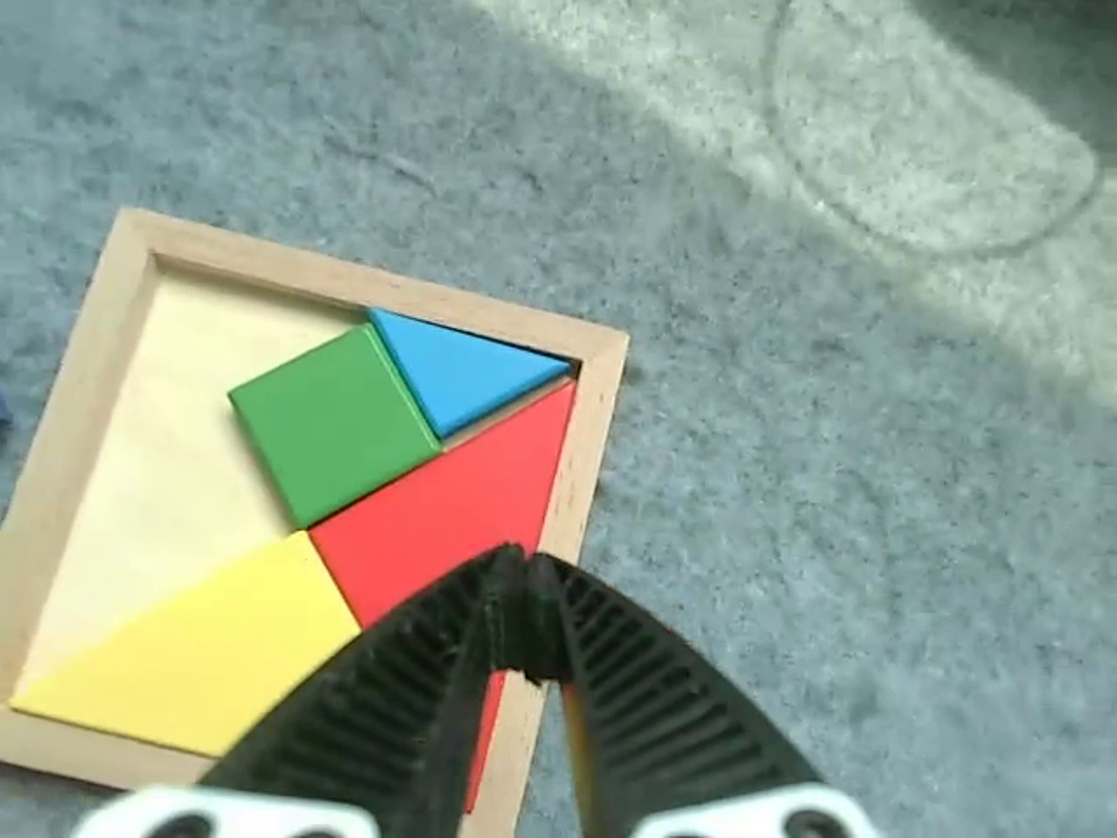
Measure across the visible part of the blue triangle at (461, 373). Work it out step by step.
Real span ~ 2.4 cm
Edges: (444, 439), (471, 336)
Apparent span = sqrt((471 - 444)**2 + (439 - 336)**2) = 106 px
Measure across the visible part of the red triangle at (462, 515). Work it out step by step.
Real span ~ 5.4 cm
Edges: (339, 585), (558, 462)
Apparent span = sqrt((558 - 339)**2 + (585 - 462)**2) = 251 px
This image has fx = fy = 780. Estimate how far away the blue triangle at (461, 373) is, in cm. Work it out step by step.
Distance from the camera = focal length * real span / apparent span = 780 * 2.4 / 106 = 17.7 cm
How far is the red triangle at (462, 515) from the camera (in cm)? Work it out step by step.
Distance from the camera = focal length * real span / apparent span = 780 * 5.4 / 251 = 16.8 cm
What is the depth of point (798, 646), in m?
0.181
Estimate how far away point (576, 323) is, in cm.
18.3
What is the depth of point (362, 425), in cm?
17.4
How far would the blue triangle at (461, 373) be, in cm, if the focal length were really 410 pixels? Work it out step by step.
Distance from the camera = focal length * real span / apparent span = 410 * 2.4 / 106 = 9.3 cm
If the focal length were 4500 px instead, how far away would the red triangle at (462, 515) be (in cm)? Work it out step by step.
Distance from the camera = focal length * real span / apparent span = 4500 * 5.4 / 251 = 96.8 cm
